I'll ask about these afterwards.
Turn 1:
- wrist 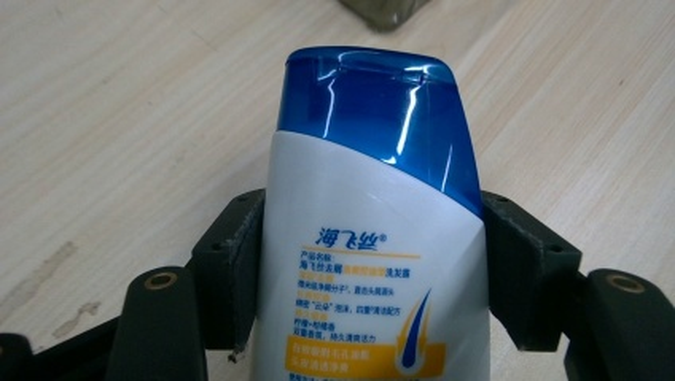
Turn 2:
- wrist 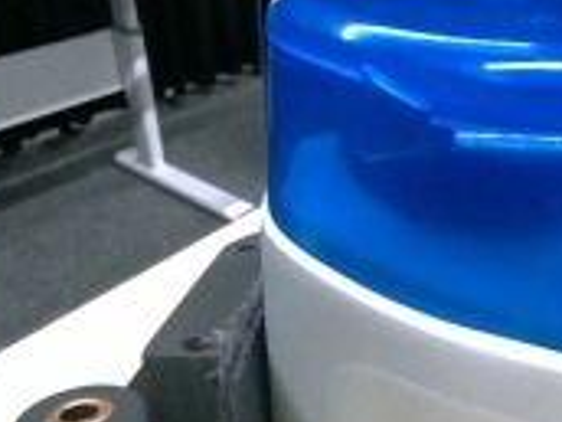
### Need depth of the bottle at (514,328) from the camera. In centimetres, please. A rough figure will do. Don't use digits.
six centimetres

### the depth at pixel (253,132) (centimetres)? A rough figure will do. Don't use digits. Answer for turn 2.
two hundred seventeen centimetres

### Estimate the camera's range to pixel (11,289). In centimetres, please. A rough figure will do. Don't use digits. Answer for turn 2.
one hundred sixty centimetres

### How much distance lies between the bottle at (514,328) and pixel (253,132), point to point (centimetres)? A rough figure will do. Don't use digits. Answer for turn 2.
two hundred thirteen centimetres

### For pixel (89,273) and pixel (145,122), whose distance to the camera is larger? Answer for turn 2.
pixel (145,122)

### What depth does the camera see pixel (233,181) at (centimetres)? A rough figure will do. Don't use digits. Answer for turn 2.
one hundred ninety-three centimetres

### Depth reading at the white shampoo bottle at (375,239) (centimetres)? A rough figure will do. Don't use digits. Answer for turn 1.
six centimetres

